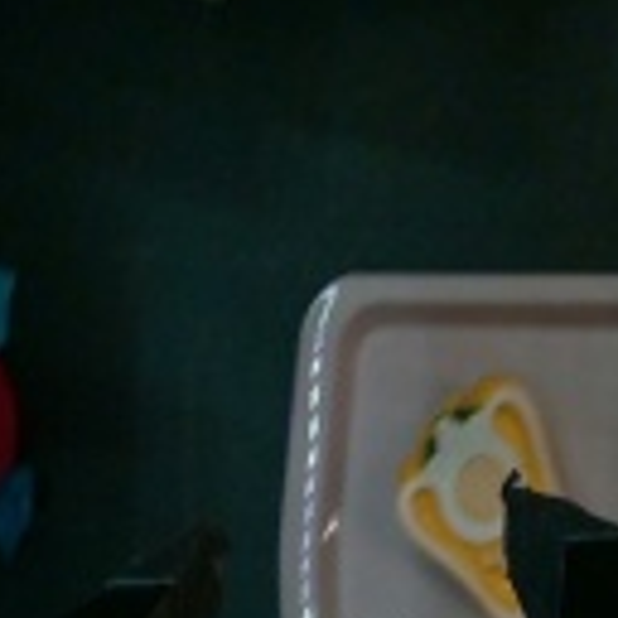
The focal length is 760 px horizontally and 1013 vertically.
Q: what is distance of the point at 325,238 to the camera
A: about 0.264 metres
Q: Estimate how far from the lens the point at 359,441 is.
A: about 0.259 metres
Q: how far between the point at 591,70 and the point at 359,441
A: about 0.119 metres
